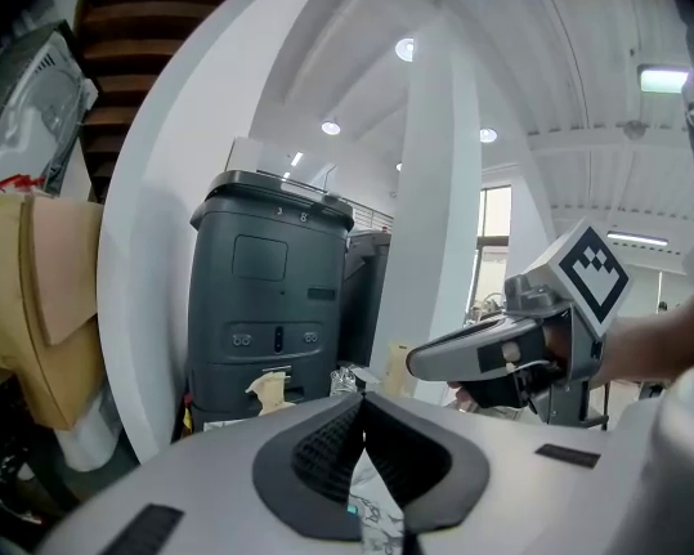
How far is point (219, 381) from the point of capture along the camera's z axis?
510 mm

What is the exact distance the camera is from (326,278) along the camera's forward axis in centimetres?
70.0

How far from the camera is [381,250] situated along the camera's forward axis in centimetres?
97.5

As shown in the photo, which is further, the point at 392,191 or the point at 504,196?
the point at 392,191

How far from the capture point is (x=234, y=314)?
53.3 centimetres

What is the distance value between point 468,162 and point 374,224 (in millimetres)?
6368

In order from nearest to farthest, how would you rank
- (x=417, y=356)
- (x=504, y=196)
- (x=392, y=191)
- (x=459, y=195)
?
(x=417, y=356), (x=459, y=195), (x=504, y=196), (x=392, y=191)

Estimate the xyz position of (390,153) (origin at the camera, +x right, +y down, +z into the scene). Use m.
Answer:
(1.348, -4.007, 5.691)

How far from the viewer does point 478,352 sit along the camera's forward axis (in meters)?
0.113

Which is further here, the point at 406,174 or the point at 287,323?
the point at 406,174

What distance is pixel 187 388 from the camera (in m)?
0.584

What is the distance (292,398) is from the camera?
0.640m

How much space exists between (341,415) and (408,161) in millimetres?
833

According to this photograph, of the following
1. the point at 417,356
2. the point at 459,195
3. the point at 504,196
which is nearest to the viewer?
the point at 417,356

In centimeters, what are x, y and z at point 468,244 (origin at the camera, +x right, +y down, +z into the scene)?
(39.6, -11.7, 57.5)

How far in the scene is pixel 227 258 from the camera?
0.517 metres

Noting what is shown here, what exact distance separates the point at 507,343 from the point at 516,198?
602.8cm

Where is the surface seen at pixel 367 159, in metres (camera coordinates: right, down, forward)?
(0.623, -3.860, 5.859)

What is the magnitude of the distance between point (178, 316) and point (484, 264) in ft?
21.152

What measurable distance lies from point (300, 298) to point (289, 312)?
0.061 meters

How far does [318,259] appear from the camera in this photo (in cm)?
67.3

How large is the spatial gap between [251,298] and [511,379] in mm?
611

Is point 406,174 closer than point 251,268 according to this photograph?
No
